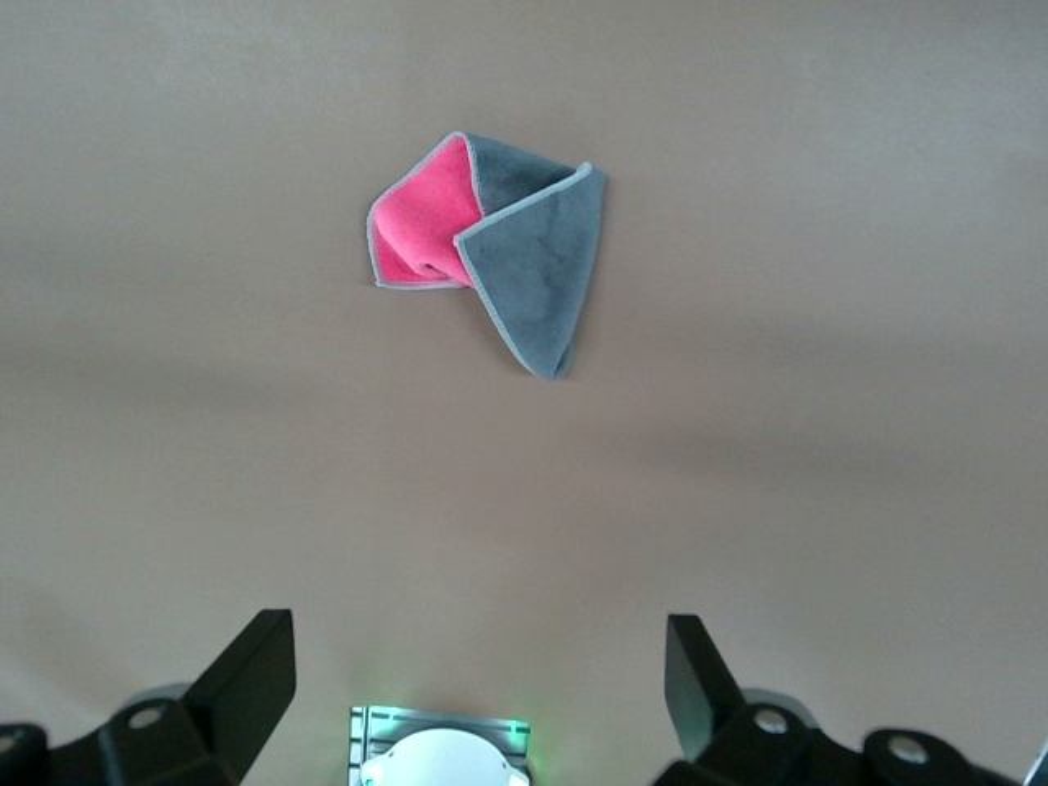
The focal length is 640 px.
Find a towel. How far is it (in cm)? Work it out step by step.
Pixel: (488, 216)
Opposite edges: (368, 222), (589, 276)
Apparent size = sqrt((589 - 368)^2 + (276 - 222)^2) = 228 px
Actual size: about 17.8 cm
Depth = focal length * actual size / apparent size = 640 * 17.8 / 228 = 50.0 cm
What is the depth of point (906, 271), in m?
0.510
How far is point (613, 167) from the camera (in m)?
0.490
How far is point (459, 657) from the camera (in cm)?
64.7
